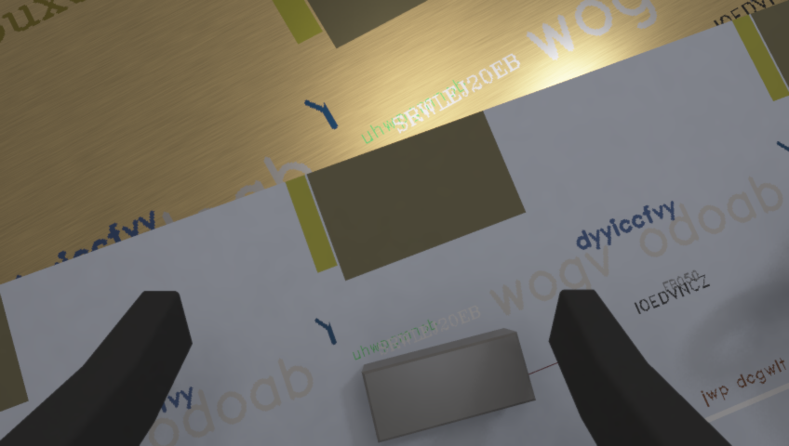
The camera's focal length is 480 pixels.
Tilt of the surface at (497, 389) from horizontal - 0 degrees
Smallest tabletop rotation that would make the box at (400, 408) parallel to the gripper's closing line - 14 degrees
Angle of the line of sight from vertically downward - 8 degrees
